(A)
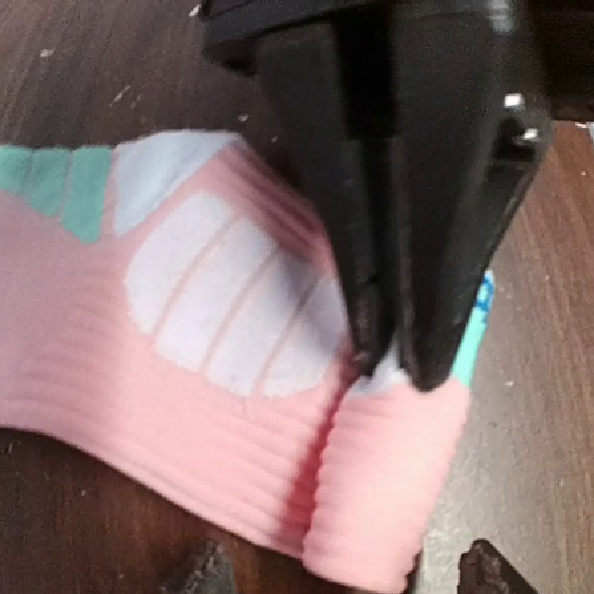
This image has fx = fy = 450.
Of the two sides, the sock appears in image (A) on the left.
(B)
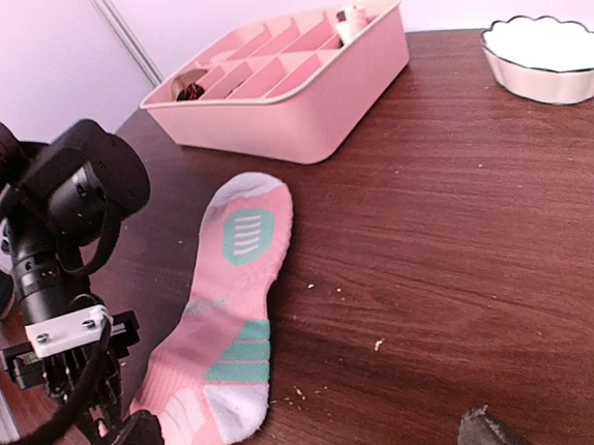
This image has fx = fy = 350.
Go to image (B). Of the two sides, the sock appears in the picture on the left.
